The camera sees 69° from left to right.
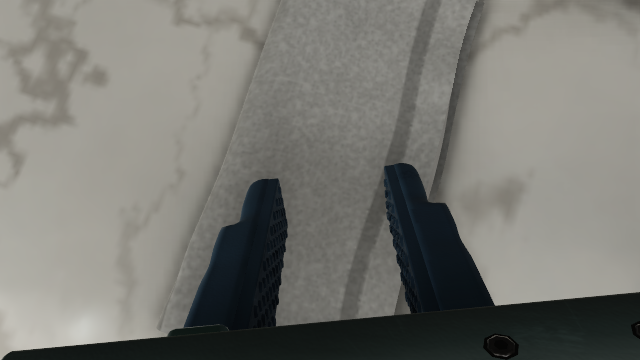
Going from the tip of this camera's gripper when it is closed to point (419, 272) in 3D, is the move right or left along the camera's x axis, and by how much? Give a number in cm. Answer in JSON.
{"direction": "right", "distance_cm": 1.7}

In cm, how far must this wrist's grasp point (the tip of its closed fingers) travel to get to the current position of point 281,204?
2.0

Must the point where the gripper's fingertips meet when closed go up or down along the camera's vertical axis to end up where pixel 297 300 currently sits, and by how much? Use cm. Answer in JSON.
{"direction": "down", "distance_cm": 4.9}

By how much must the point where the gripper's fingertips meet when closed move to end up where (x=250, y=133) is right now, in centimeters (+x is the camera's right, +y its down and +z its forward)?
(-3.8, -2.8, 5.8)

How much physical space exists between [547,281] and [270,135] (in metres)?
0.145

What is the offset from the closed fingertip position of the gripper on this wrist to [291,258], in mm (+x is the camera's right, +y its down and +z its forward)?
(-18, 30, 51)

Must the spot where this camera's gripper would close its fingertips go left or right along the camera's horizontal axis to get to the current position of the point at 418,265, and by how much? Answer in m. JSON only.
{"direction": "right", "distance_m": 0.018}

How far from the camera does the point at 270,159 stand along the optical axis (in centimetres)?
22.1

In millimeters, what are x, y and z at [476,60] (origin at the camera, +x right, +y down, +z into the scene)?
(79, -60, 236)

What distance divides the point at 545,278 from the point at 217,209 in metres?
0.154

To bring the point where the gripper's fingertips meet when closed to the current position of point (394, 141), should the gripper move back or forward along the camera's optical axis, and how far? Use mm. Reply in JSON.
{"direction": "forward", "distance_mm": 58}

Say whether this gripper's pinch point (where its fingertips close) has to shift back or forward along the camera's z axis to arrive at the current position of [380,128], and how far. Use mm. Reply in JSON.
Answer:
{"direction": "forward", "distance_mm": 60}

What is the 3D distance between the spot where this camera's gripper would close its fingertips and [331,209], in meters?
0.055

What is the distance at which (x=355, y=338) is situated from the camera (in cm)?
7.2

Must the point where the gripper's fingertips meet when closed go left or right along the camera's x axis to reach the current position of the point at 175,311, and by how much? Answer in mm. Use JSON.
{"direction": "left", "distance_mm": 68}

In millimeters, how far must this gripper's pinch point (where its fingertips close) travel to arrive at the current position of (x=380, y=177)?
60

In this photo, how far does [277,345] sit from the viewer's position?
0.239 ft

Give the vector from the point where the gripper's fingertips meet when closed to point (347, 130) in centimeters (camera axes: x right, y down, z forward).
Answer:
(0.8, -2.9, 6.0)

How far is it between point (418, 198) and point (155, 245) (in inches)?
5.78

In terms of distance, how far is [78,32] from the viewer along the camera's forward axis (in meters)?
0.252
